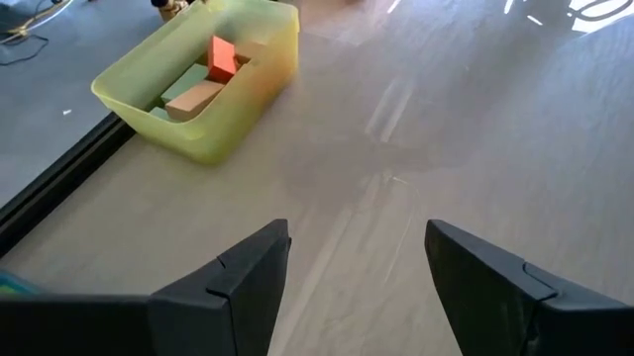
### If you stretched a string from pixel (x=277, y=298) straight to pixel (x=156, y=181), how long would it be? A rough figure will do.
It's about 10 inches.

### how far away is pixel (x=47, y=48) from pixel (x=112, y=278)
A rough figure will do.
Best guess: 101 inches.

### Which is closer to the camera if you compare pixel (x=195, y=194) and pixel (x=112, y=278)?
That's pixel (x=112, y=278).

